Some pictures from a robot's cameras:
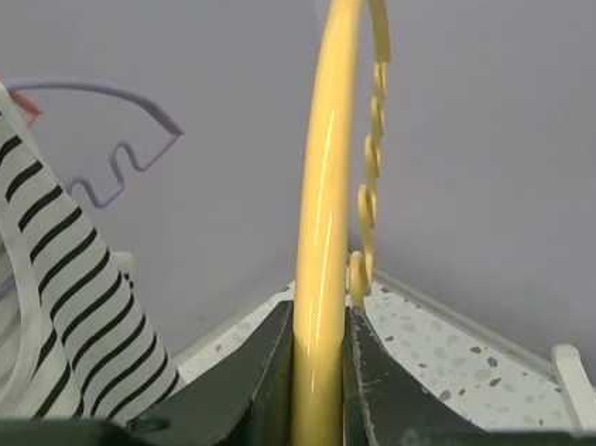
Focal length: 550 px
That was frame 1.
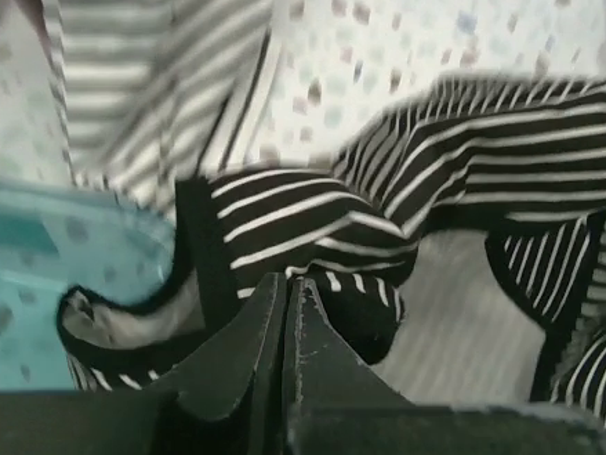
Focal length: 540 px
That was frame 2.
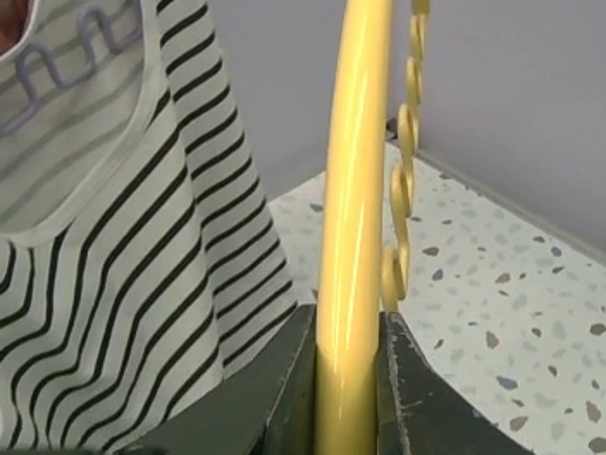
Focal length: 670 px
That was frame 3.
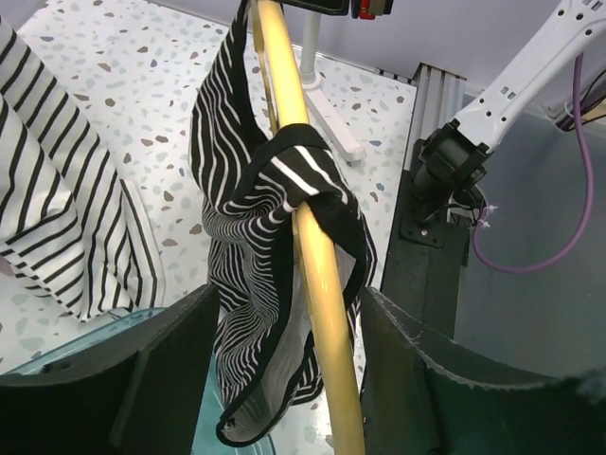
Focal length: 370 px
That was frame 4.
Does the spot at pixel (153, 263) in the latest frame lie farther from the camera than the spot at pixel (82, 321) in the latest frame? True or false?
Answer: True
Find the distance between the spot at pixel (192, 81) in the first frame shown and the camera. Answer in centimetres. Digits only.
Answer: 63.1
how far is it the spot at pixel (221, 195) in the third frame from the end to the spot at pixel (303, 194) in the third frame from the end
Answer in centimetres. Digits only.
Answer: 2.6
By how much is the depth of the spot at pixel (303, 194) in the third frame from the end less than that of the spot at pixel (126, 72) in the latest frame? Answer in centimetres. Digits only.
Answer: 46.2
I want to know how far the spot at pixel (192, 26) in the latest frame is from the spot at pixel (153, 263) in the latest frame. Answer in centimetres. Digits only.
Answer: 48.1
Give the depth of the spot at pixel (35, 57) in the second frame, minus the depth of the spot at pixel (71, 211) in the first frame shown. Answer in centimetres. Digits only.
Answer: 9.0
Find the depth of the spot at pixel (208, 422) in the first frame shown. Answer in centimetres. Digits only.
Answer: 7.5
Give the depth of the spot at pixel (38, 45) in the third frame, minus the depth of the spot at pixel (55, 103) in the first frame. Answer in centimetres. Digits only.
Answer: -16.3
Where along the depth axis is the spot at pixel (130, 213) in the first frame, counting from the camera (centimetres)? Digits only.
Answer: 64.1
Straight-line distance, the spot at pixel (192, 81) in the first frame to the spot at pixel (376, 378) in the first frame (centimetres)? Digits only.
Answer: 58.5
